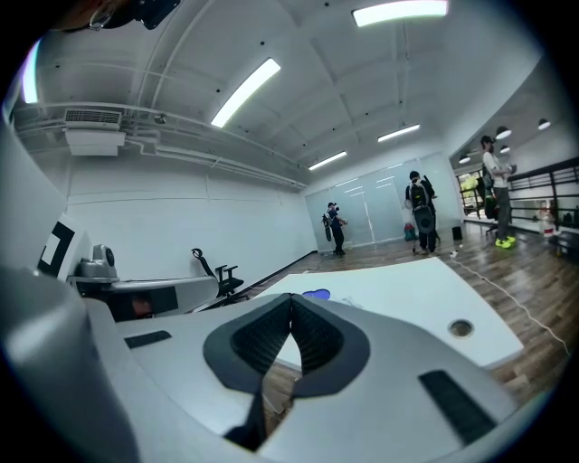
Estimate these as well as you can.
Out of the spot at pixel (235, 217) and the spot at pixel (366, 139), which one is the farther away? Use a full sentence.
Depth comparison of the spot at pixel (235, 217) and the spot at pixel (366, 139): the farther is the spot at pixel (366, 139).
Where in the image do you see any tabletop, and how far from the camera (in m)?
(407, 294), 0.34 m
